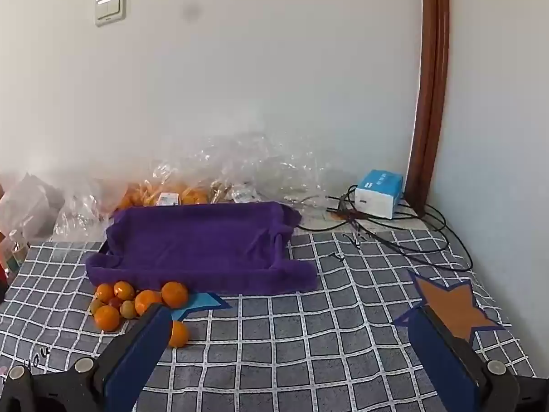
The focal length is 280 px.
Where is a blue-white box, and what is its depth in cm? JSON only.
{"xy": [379, 190], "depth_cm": 57.6}
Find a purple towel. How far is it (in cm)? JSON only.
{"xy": [210, 247], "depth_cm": 48.8}
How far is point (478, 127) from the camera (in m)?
0.464
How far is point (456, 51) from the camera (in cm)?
47.2
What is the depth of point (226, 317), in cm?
36.5
